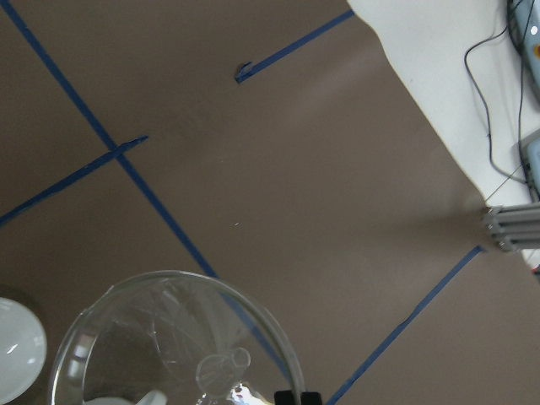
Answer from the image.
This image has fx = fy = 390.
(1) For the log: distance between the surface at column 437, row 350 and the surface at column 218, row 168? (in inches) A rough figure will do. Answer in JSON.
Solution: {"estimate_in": 16}
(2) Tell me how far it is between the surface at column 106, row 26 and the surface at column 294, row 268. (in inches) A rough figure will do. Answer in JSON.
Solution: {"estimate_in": 14}
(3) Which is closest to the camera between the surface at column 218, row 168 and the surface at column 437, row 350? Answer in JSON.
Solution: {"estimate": "surface at column 218, row 168"}
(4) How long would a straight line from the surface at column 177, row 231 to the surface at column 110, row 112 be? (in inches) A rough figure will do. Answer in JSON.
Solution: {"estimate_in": 6}
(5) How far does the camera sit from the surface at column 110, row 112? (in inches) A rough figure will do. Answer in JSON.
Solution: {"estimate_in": 17}
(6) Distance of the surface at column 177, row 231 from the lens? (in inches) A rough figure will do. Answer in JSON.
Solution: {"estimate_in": 18}
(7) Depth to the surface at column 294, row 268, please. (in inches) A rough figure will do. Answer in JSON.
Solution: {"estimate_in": 19}
